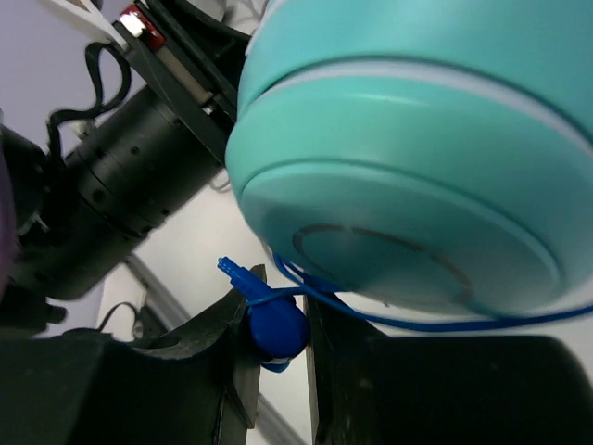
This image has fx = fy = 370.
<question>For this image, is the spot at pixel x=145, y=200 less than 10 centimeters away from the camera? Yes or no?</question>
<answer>No.</answer>
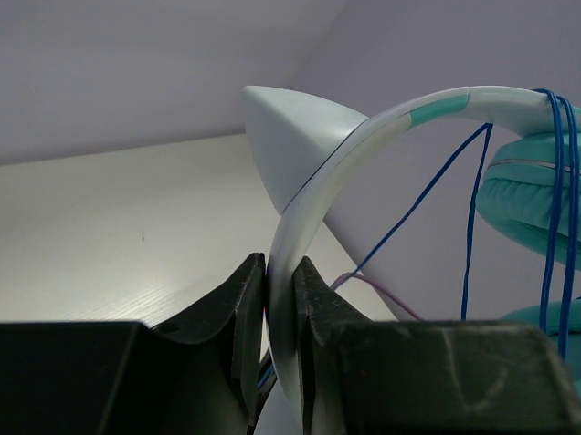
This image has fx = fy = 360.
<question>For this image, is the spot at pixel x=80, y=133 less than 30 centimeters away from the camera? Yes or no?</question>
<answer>No.</answer>
